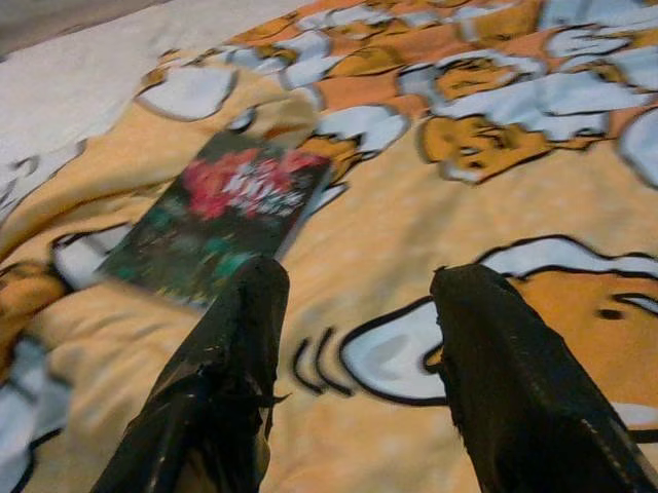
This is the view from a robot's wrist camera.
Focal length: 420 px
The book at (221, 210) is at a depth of 38 centimetres.
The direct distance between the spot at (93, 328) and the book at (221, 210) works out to 14 centimetres.
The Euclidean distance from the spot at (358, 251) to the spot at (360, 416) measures 13 centimetres.
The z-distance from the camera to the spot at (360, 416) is 23 centimetres.
